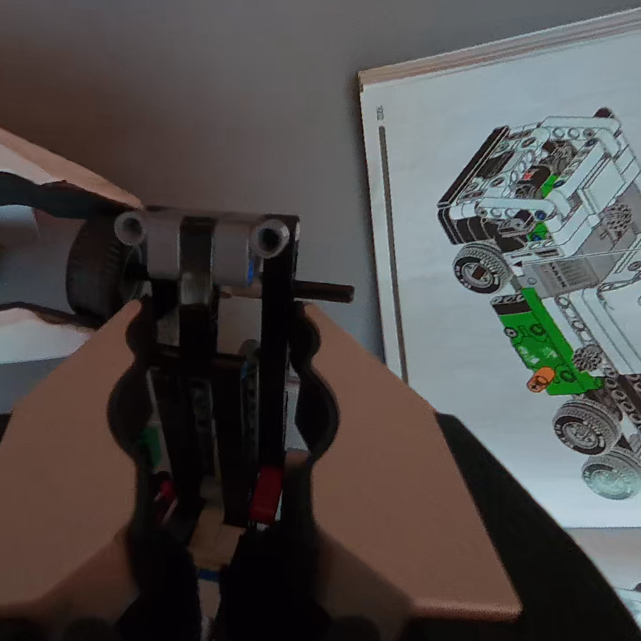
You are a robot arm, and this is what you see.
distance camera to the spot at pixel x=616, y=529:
21.9 cm.
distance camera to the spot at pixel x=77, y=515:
6.7 cm.
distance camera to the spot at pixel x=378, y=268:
22.4 cm.
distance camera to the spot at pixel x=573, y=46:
21.7 cm.
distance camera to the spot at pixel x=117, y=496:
7.0 cm.
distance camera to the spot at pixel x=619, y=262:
21.8 cm.
